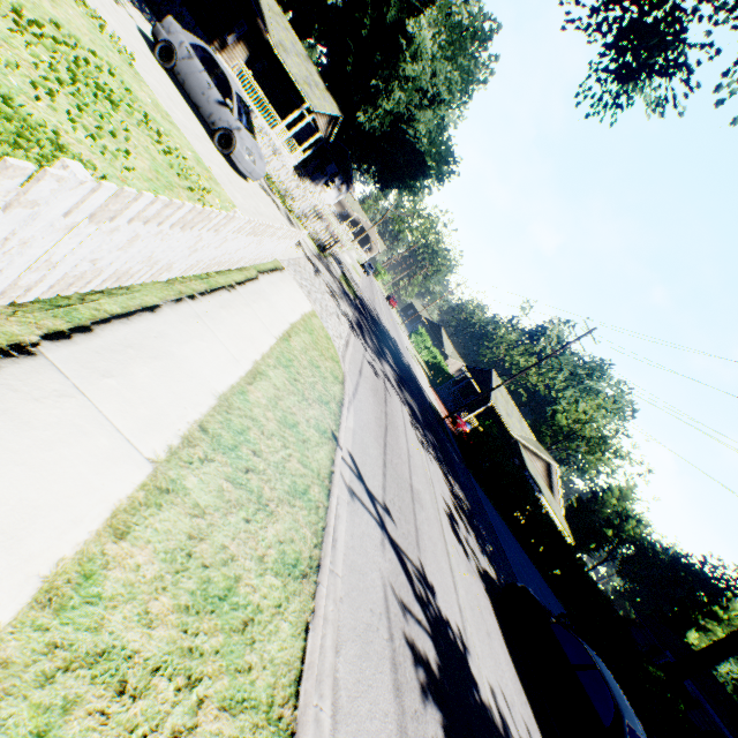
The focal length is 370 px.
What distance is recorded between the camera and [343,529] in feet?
16.4

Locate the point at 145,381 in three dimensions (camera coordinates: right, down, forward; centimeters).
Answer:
(-193, 10, 320)

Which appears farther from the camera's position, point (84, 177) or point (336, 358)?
point (336, 358)

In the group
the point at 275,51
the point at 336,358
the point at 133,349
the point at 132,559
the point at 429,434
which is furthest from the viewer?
the point at 275,51

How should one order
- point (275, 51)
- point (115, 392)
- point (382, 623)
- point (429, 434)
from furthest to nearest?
point (275, 51) > point (429, 434) > point (382, 623) > point (115, 392)

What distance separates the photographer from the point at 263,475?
3.91 m

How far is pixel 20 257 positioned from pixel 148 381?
1331 mm

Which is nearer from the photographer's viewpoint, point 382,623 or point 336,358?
point 382,623

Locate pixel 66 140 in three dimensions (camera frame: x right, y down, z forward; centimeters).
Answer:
(-365, -276, 445)

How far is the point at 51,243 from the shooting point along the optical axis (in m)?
2.19

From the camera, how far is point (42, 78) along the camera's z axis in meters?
4.75

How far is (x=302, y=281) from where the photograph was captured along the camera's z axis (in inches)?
460

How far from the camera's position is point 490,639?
7898 millimetres

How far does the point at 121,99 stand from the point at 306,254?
9.24 meters

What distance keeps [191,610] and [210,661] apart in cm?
32

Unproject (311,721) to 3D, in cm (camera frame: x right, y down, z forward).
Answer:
(-44, 273, 286)

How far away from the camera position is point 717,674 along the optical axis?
53656 mm

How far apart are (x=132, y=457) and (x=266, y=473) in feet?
5.06

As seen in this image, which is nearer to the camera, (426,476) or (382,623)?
(382,623)

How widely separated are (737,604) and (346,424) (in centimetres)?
6026

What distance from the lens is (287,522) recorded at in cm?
381

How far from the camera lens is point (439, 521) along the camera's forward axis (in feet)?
32.2

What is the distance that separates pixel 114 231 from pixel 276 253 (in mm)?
6270
